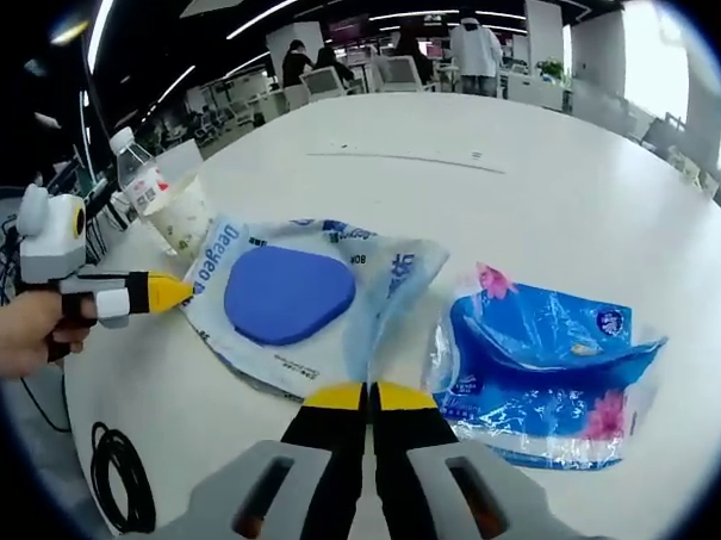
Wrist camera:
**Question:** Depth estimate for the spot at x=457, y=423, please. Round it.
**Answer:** 10 cm

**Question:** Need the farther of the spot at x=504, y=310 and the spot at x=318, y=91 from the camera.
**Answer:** the spot at x=318, y=91

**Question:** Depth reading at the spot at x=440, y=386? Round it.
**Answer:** 11 cm

